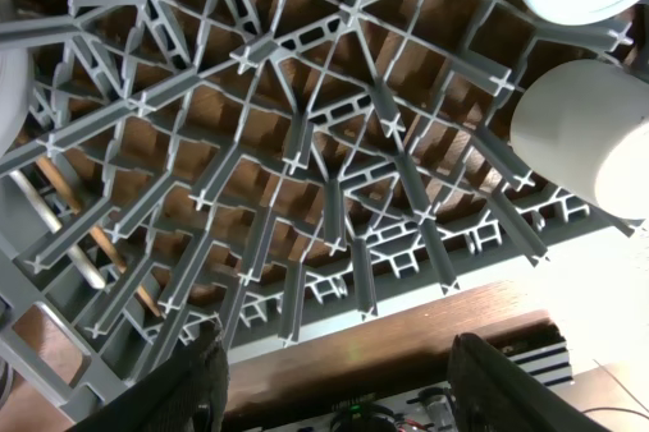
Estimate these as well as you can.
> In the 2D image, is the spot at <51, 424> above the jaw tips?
no
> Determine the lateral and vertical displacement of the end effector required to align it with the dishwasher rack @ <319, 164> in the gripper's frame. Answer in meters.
0.015 meters left; 0.025 meters down
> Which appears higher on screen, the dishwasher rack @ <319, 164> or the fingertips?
the dishwasher rack @ <319, 164>
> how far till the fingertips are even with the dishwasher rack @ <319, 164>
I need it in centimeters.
approx. 20.0 centimeters
